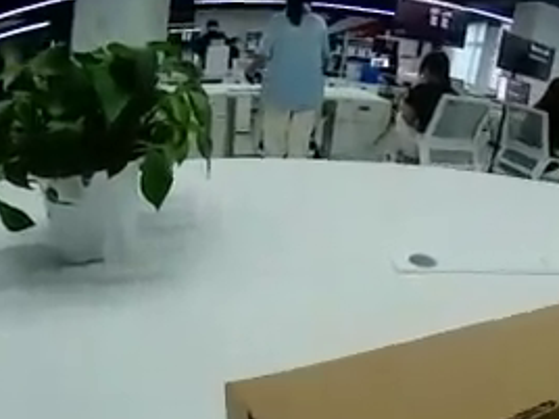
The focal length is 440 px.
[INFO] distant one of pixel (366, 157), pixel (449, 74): pixel (366, 157)
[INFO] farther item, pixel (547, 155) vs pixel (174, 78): pixel (547, 155)
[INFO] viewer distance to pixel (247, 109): 3.46 metres
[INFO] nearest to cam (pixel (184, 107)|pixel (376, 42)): pixel (184, 107)
